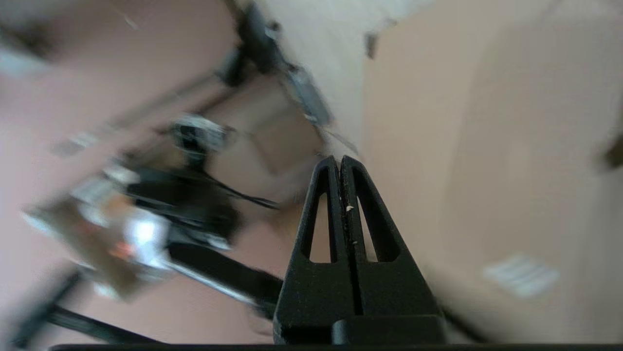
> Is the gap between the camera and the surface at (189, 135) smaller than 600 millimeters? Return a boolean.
true
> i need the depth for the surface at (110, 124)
roughly 1345 millimeters
